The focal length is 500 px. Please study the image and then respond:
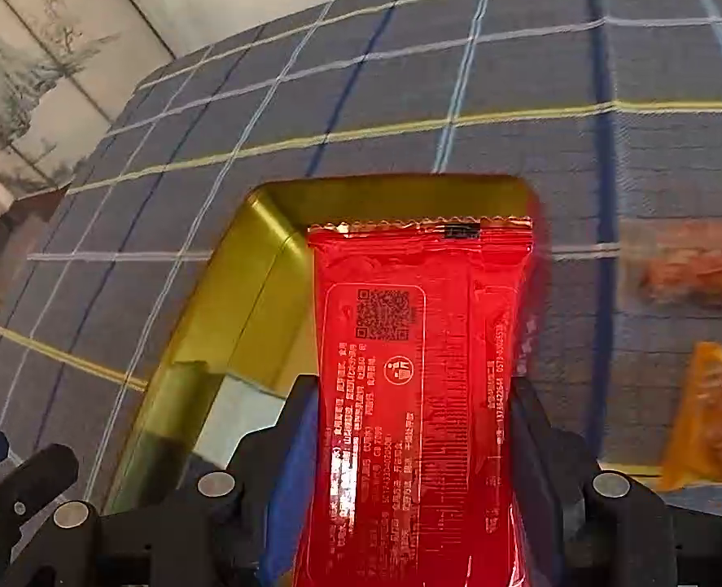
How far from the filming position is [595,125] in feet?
0.889

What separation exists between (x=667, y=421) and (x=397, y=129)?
0.871 feet

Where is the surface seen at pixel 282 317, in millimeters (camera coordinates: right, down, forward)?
(-48, 15, 302)

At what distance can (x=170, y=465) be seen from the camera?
0.238 m

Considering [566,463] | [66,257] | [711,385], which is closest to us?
[566,463]

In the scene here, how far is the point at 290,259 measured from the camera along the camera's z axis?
1.039 ft

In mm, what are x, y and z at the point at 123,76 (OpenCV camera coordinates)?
(-597, -514, 1049)

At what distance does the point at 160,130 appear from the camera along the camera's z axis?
55.6 centimetres

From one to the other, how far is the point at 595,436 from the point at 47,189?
200.0cm

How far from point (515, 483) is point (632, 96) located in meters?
0.278

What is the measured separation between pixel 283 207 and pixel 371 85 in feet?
0.553

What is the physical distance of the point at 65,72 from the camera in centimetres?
111.5

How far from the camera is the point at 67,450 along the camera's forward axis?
177mm

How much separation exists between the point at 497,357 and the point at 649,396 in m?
0.116

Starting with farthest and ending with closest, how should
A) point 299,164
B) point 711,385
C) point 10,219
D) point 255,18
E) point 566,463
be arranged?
point 10,219 > point 255,18 > point 299,164 > point 711,385 > point 566,463

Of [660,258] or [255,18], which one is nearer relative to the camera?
[660,258]

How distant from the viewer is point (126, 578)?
6.8cm

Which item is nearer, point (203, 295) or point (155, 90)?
point (203, 295)

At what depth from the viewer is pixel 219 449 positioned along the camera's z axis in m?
0.250

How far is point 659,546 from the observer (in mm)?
58

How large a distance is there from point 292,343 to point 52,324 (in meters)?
0.314

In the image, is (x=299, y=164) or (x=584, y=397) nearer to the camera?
(x=584, y=397)

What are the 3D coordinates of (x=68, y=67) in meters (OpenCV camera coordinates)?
(-0.812, -0.589, 1.092)
